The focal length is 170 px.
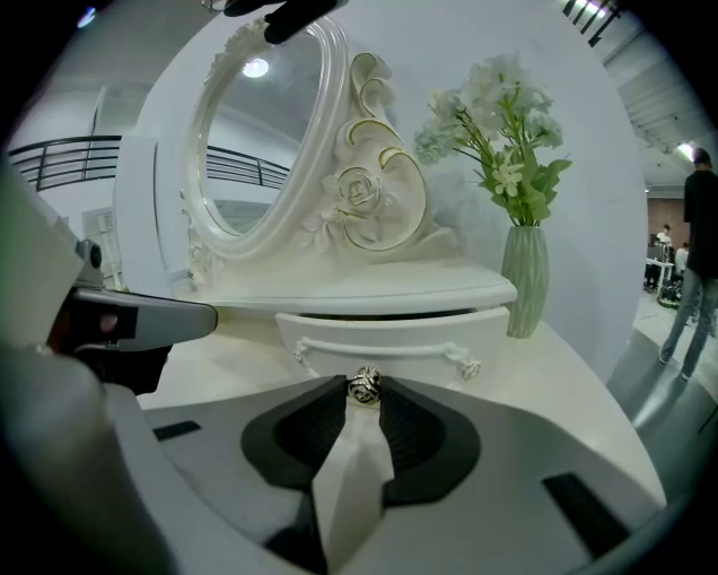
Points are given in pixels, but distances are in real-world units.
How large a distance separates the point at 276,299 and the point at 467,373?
6.26 inches

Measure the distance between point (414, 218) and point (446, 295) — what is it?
13.9cm

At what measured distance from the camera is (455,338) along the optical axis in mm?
93

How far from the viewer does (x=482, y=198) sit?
0.680ft

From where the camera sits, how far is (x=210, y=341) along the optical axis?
284 millimetres

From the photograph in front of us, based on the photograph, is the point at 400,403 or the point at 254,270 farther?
the point at 254,270

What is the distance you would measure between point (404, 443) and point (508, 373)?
0.410 ft

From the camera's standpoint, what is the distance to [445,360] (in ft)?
0.313

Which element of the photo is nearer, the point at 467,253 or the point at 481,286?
the point at 481,286

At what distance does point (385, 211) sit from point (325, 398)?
207 mm

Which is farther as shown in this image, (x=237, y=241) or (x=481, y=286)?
(x=237, y=241)

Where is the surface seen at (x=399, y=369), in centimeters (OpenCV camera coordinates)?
(2.6, 5.4, 10.3)

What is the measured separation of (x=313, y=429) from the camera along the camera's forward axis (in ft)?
0.216

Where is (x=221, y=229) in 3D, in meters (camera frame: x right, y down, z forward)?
(-0.341, -0.143, 0.346)

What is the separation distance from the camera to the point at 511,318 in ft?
0.492

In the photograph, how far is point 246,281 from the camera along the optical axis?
342mm

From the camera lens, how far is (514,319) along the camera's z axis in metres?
0.148

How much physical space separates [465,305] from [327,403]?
93 mm

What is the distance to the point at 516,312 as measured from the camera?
0.144m

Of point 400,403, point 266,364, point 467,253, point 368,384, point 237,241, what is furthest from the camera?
point 237,241

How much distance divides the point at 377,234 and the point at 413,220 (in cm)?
5.1

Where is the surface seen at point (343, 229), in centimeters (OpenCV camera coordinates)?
(-2.2, -8.2, 23.5)

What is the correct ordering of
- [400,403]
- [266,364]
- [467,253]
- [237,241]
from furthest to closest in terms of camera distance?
[237,241] → [467,253] → [266,364] → [400,403]
